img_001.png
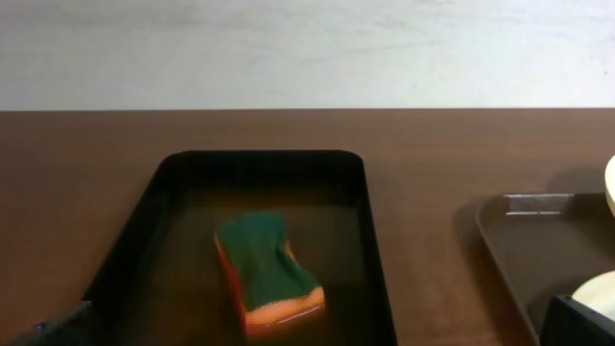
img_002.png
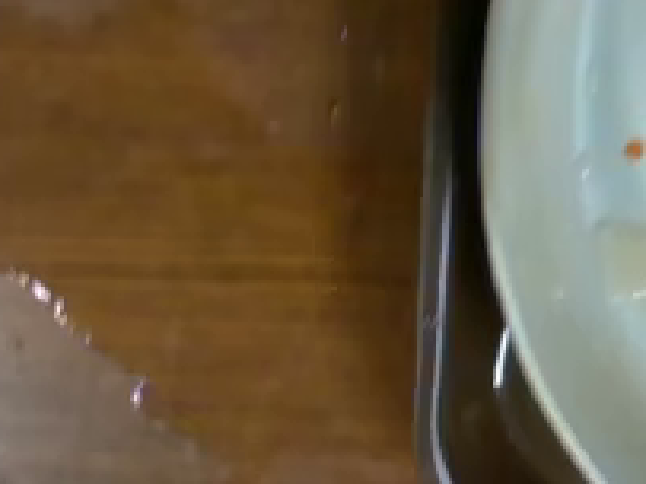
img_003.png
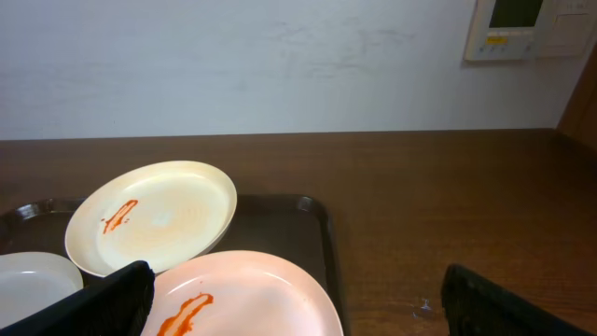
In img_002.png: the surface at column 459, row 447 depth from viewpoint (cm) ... 16
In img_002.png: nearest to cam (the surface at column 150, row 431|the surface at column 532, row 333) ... surface at column 532, row 333
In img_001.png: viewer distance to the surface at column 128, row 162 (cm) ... 51
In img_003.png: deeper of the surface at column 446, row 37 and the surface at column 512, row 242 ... surface at column 446, row 37
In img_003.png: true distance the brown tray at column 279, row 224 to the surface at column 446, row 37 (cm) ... 46
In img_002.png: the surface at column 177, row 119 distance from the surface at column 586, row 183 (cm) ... 6
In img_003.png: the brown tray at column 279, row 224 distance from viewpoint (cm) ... 37
